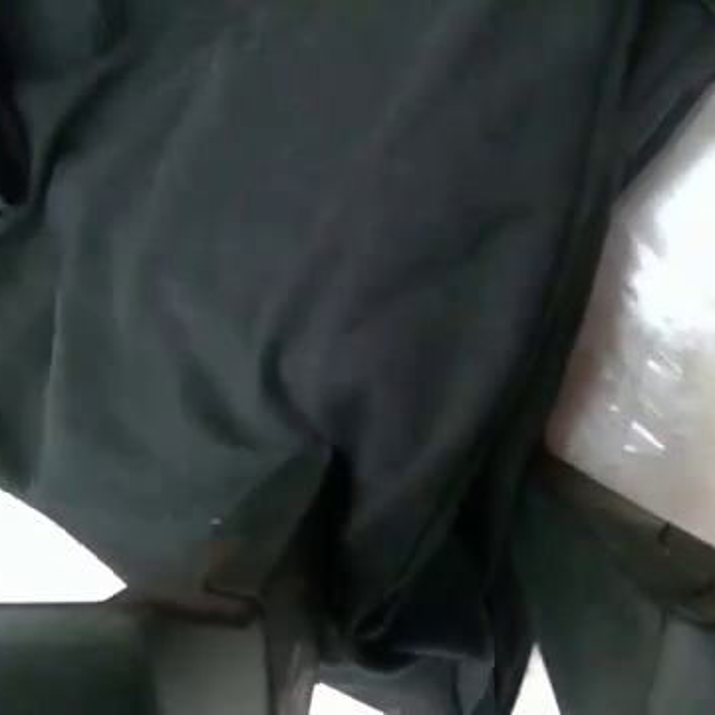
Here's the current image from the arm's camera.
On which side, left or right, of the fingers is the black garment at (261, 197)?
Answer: For the black garment at (261, 197), it's left.
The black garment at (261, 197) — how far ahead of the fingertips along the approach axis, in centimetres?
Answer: Around 1.9 cm forward.
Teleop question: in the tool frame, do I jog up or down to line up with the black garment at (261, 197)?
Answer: Move up.
